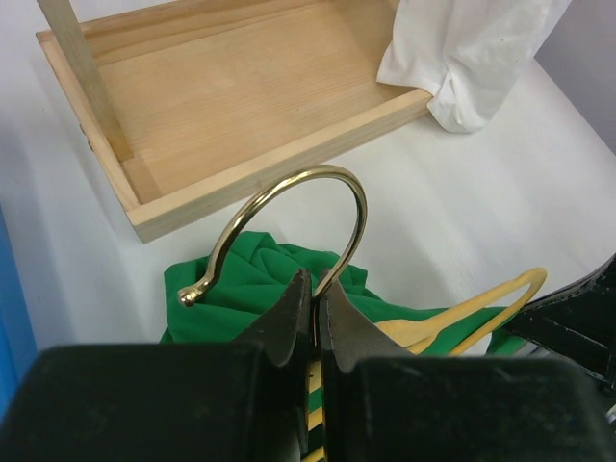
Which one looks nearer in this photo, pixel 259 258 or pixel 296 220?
pixel 259 258

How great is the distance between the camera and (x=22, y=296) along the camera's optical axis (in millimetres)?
333

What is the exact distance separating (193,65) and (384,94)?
0.809ft

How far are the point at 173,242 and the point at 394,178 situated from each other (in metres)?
0.267

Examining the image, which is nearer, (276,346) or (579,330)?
(276,346)

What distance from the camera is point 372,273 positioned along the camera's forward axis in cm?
41.5

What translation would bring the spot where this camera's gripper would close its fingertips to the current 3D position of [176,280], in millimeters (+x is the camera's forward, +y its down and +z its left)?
(195, 26, 126)

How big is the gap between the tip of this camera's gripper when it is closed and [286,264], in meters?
0.199

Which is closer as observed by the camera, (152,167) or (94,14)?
(152,167)

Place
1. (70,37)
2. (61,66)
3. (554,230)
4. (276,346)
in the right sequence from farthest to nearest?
(554,230)
(61,66)
(70,37)
(276,346)

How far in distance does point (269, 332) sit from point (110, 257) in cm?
33.7

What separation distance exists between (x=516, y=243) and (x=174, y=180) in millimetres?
415

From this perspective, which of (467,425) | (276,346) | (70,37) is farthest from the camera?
(70,37)

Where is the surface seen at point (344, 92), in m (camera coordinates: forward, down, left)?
(0.491, -0.181, -0.041)

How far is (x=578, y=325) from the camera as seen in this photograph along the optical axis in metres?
0.269

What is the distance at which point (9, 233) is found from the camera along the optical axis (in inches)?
13.97

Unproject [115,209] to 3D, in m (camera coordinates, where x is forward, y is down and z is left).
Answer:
(0.383, -0.023, 0.202)

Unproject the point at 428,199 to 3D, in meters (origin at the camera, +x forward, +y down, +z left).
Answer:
(0.465, -0.039, -0.143)

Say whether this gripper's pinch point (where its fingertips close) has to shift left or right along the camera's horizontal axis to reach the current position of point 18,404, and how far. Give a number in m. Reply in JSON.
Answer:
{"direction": "left", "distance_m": 0.026}

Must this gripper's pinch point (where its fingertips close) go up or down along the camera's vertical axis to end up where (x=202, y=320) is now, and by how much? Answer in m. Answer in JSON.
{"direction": "down", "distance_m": 0.050}

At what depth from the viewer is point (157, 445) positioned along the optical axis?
0.029 meters

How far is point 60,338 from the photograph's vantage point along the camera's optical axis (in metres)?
0.333

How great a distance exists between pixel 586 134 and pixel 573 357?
1.449 ft

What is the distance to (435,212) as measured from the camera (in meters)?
0.460

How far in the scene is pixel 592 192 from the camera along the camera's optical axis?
52.8cm

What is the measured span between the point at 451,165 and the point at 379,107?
0.433ft

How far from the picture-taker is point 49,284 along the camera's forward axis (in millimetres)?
346
